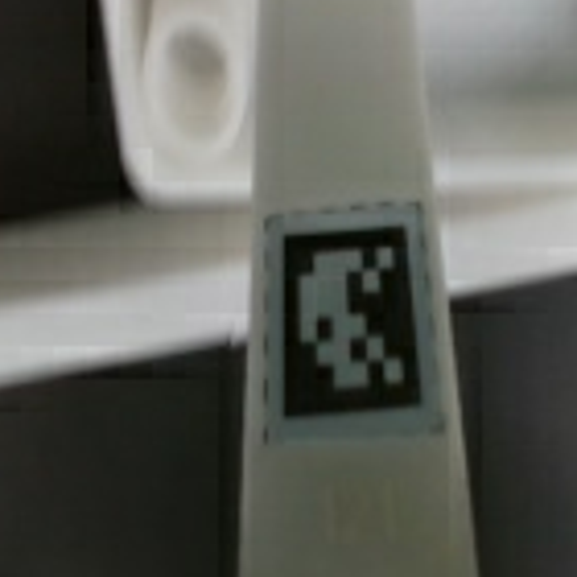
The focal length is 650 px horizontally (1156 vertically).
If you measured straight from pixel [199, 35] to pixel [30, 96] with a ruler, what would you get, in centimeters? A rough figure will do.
roughly 7 centimeters

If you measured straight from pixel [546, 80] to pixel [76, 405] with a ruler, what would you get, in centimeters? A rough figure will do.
roughly 22 centimeters

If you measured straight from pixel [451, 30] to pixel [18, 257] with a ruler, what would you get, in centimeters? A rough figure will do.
roughly 17 centimeters

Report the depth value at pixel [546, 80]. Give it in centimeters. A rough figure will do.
roughly 25 centimeters

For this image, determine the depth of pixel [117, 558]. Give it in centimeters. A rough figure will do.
roughly 36 centimeters

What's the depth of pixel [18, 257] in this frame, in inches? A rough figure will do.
roughly 10 inches

